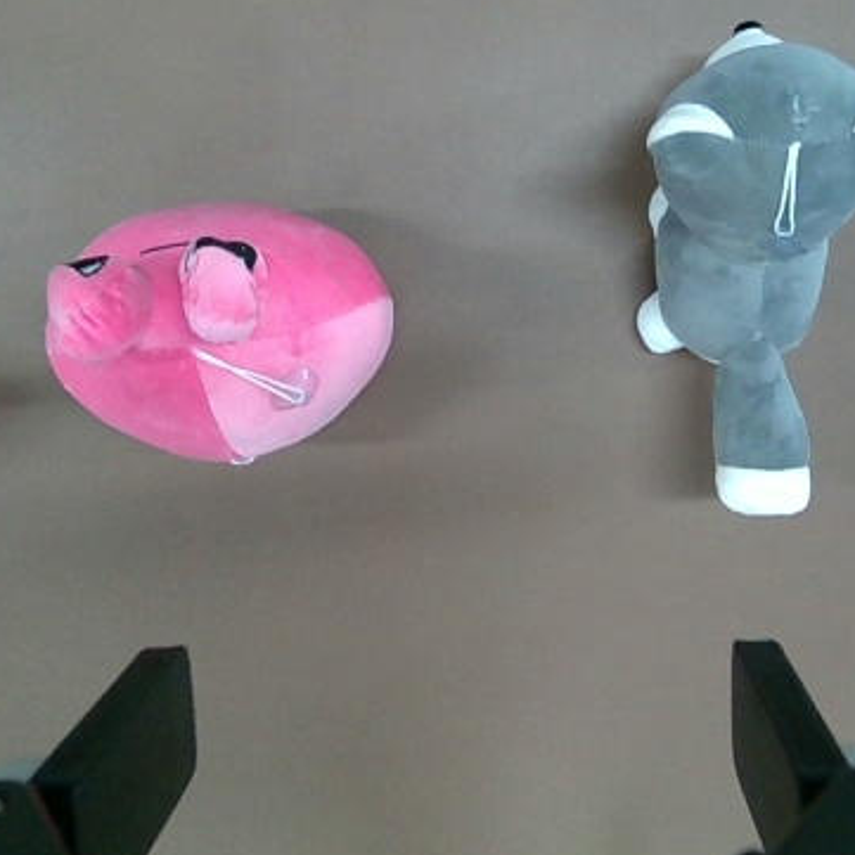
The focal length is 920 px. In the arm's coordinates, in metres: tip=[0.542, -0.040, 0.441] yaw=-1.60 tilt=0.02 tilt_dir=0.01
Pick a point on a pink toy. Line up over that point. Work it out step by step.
Pink toy: pixel (216, 332)
Where the gripper would land: (502, 351)
Error right in the image ≈ -0.126 m
Error up in the image ≈ 0.034 m
Image right, in the arm's axes = (cos(yaw), sin(yaw)) = (cos(-1.60), sin(-1.60)) = (-0.029, -1.000)
Image up, in the arm's axes = (-sin(yaw), cos(yaw)) = (1.000, -0.029)
Move = error right * image right + error up * image up = -0.126 * (-0.029, -1.000) + 0.034 * (1.000, -0.029) = (0.038, 0.125) m
New position = tip + move = (0.542, -0.040) + (0.038, 0.125) = (0.580, 0.085) m
Length of the move = sqrt(0.038^2 + 0.125^2) = 0.131 m
Already lined up (within 0.02 m)? 0.131 >= 0.02, so no
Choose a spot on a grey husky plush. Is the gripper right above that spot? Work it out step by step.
Grey husky plush: pixel (773, 143)
Where the gripper would land: (502, 351)
Error right in the image ≈ 0.133 m
Error up in the image ≈ 0.119 m
Image right, in the arm's axes = (cos(yaw), sin(yaw)) = (cos(-1.60), sin(-1.60)) = (-0.029, -1.000)
Image up, in the arm's axes = (-sin(yaw), cos(yaw)) = (1.000, -0.029)
Move = error right * image right + error up * image up = 0.133 * (-0.029, -1.000) + 0.119 * (1.000, -0.029) = (0.115, -0.136) m
New position = tip + move = (0.542, -0.040) + (0.115, -0.136) = (0.657, -0.176) m
Length of the move = sqrt(0.115^2 + (-0.136)^2) = 0.178 m
Lined up (within 0.02 m)? 0.178 >= 0.02, so no
